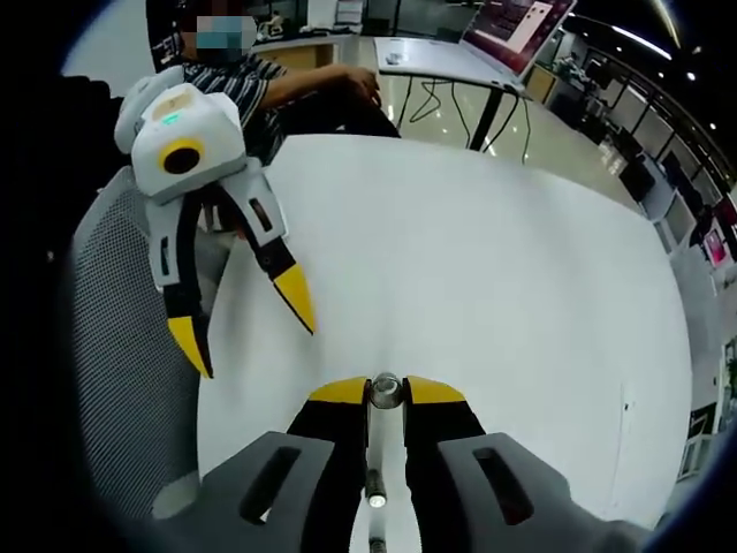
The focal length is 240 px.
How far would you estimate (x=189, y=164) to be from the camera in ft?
0.312

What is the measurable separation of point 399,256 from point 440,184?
0.146 metres

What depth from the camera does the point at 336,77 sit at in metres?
0.514

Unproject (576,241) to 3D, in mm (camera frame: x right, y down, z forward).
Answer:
(340, -57, 310)

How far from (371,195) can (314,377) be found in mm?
235

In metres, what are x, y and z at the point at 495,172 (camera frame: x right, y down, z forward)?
(0.210, -0.180, 0.367)

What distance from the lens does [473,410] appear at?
0.197 m

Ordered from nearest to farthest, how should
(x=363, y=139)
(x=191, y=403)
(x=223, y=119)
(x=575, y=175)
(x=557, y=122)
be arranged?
(x=223, y=119), (x=191, y=403), (x=363, y=139), (x=575, y=175), (x=557, y=122)

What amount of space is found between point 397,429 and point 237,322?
0.192 m

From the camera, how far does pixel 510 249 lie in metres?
0.291

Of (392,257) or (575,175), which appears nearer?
(392,257)

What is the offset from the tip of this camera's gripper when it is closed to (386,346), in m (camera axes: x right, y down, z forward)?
(0.005, 0.006, 0.100)

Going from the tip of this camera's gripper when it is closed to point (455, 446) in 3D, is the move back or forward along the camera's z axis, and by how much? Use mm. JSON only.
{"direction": "back", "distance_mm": 75}

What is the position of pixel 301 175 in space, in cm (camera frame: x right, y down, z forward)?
(-11.3, -14.8, 33.2)

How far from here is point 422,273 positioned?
0.266 m

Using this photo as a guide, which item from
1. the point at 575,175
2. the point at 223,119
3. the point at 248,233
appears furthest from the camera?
the point at 575,175

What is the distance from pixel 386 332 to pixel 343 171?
0.242m

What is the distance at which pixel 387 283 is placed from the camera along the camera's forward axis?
0.844 ft

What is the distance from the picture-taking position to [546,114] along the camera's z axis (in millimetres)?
2519

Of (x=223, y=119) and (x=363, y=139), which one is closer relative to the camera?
(x=223, y=119)

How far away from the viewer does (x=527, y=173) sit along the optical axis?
1.241 feet

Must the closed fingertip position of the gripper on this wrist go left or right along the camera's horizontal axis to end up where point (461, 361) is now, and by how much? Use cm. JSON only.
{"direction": "right", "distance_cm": 8.0}

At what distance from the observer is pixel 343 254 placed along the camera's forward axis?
0.889 feet

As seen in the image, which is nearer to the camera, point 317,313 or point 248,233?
point 248,233

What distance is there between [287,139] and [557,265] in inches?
19.75

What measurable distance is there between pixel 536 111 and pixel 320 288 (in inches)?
163.41

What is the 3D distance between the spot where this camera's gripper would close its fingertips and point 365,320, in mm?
113
